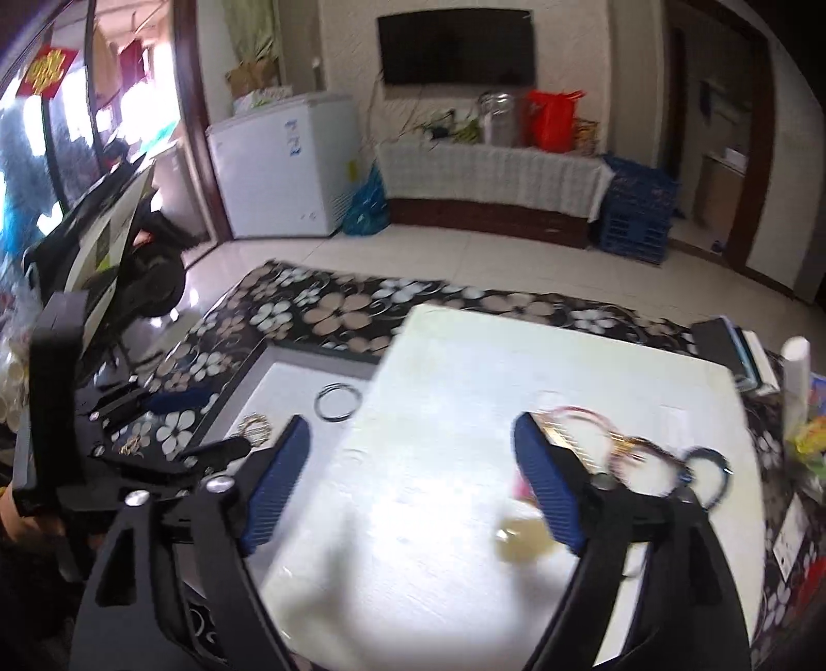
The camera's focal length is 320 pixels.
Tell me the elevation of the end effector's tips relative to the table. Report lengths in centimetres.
15.3
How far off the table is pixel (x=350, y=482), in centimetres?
8.9
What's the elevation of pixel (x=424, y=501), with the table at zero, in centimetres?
8.9
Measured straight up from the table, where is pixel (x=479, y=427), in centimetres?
9.1
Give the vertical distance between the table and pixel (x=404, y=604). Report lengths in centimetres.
8.6
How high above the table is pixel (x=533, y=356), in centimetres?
9.2
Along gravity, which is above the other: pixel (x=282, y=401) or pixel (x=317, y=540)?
pixel (x=317, y=540)
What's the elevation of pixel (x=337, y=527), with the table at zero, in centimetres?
8.8
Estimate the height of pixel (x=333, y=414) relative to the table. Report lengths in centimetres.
0.0
